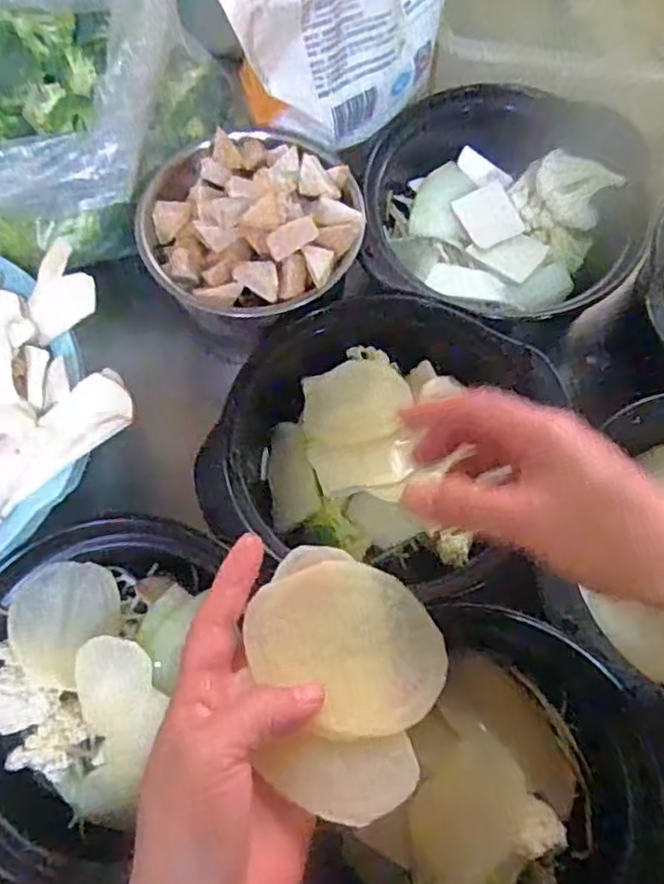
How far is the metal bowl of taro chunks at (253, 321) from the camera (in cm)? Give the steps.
Opposite edges: (165, 291), (337, 157)
True span ≈ 13.8 cm
Apparent span = √((337 − 165)² + (291 − 157)²) = 218 px
Focal length ≈ 690 px
Distance from the camera = focal length × true span ÷ apparent span = 690 × 13.8 ÷ 218 = 43.7 cm
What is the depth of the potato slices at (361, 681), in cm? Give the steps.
Opposite edges: (345, 552), (346, 827)
True span ≈ 11.0 cm
Apparent span = √((346 − 345)² + (827 − 552)²) = 275 px
Distance from the camera = focal length × true span ÷ apparent span = 690 × 11.0 ÷ 275 = 27.6 cm
